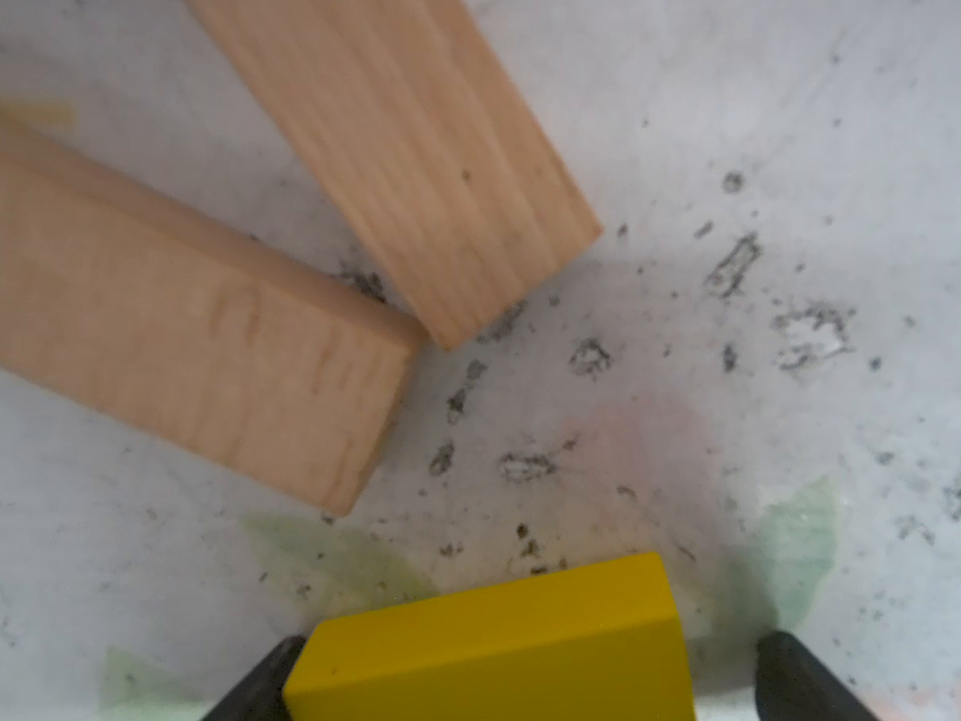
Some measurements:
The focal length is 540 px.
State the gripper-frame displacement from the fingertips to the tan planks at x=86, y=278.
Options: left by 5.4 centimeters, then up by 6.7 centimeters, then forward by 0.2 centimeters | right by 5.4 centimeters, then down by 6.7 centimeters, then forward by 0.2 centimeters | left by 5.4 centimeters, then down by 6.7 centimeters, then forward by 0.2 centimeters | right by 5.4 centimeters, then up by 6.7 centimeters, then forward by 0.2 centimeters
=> left by 5.4 centimeters, then up by 6.7 centimeters, then forward by 0.2 centimeters
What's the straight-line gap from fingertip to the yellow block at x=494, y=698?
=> 1.6 centimeters.
